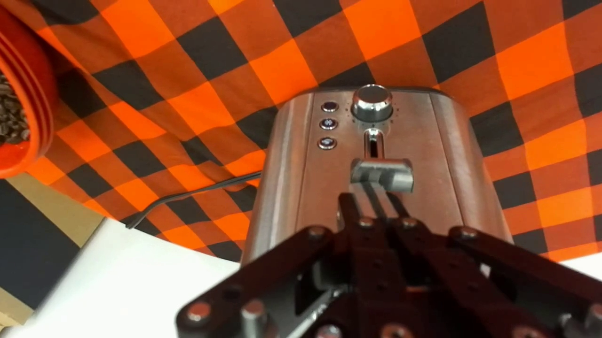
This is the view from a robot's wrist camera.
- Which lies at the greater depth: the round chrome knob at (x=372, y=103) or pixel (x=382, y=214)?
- The round chrome knob at (x=372, y=103), it's more distant.
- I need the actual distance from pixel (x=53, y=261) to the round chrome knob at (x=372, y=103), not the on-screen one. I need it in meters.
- Just about 0.844 meters.
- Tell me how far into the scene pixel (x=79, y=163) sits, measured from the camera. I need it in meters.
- Maybe 0.377 meters.
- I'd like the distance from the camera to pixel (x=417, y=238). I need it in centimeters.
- Depth: 12.0 centimeters.
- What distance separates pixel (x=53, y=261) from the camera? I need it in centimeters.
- Estimated at 76.5 centimeters.
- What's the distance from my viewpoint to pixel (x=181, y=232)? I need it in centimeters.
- Its depth is about 44.0 centimeters.
